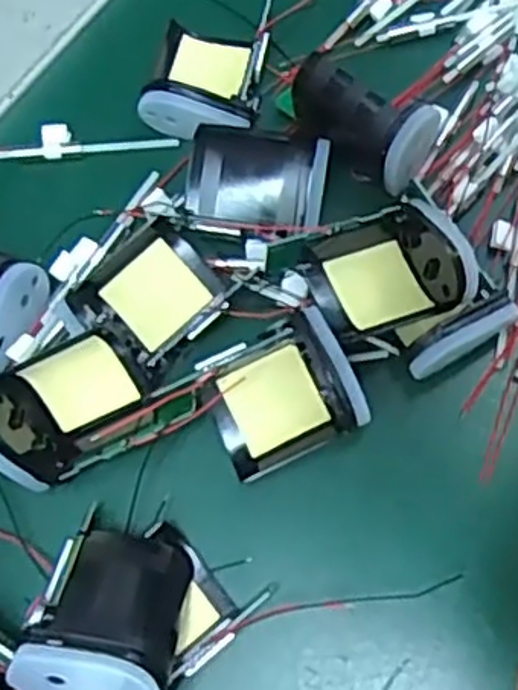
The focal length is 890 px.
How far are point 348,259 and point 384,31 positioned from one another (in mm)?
89

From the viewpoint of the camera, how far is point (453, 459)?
258mm

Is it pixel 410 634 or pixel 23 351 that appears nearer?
pixel 410 634

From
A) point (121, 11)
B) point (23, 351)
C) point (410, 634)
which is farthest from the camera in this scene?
point (121, 11)

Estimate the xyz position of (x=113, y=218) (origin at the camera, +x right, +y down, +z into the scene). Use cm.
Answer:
(-4.5, -4.0, 28.0)

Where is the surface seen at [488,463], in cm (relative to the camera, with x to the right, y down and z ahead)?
(6.6, 3.4, 25.6)

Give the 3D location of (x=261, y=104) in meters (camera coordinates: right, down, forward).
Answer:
(0.001, -0.081, 0.292)

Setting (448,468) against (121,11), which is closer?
(448,468)

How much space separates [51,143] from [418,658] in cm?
19.4

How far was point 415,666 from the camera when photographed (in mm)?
242

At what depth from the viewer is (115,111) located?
29.8 cm

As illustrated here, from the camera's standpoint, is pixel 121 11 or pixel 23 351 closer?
pixel 23 351

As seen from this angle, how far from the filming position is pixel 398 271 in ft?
0.855

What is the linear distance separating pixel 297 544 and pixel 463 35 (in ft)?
0.566

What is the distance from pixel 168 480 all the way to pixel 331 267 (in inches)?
3.08

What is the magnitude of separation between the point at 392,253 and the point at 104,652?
5.20 inches

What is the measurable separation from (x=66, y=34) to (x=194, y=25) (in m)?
0.046

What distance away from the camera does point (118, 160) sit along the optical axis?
0.294 metres

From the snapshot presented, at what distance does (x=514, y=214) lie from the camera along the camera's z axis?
269 mm

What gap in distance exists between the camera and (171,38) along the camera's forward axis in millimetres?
303

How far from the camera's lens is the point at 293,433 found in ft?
0.855

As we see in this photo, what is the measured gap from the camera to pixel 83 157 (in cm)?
29.5

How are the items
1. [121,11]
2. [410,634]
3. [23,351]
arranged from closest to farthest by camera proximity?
[410,634], [23,351], [121,11]
